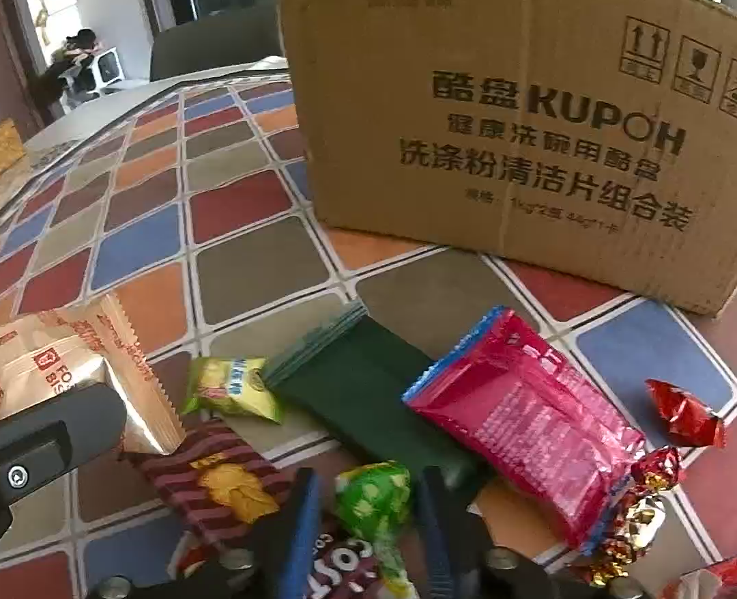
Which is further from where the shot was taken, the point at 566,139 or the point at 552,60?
the point at 566,139

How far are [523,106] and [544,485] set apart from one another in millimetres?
136

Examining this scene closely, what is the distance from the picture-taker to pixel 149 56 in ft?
5.172

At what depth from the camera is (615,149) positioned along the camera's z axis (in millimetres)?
139

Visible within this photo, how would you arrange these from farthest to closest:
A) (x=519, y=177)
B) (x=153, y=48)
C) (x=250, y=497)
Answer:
(x=153, y=48) > (x=519, y=177) > (x=250, y=497)

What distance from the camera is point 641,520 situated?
0.094 meters

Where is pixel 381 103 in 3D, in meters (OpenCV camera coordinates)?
(0.006, -0.084, 0.167)

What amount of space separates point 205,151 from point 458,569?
1.263 ft

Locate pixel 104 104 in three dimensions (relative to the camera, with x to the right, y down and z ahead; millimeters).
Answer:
(-581, -465, 738)

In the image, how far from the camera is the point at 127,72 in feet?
5.407

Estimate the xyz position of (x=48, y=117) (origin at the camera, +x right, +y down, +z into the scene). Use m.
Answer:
(-1.667, -1.053, 1.605)

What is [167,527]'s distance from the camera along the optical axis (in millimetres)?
124

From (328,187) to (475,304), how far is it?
0.309ft

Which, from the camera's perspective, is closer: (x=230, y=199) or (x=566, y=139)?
(x=566, y=139)

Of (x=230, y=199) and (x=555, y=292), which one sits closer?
(x=555, y=292)

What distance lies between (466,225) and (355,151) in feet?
0.208

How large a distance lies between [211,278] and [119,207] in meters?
0.164

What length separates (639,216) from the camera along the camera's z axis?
15.4cm

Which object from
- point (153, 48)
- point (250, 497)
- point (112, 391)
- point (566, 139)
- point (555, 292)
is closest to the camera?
point (112, 391)

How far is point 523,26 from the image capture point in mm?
121

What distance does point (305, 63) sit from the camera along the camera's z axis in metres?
0.163

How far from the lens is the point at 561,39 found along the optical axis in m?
0.118

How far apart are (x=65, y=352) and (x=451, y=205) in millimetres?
167
